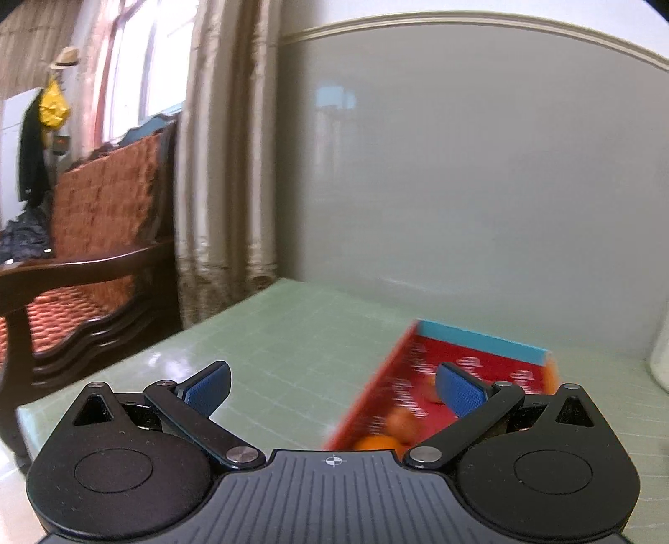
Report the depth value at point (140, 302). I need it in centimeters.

Approximately 64.0 centimeters

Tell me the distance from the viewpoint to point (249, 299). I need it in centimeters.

Approximately 50.9 centimeters

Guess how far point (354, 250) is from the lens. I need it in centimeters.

Approximately 58.7 centimeters

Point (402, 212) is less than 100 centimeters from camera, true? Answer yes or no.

Yes

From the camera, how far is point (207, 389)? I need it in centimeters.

Approximately 10.5 centimeters

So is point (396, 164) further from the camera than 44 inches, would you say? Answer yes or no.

No

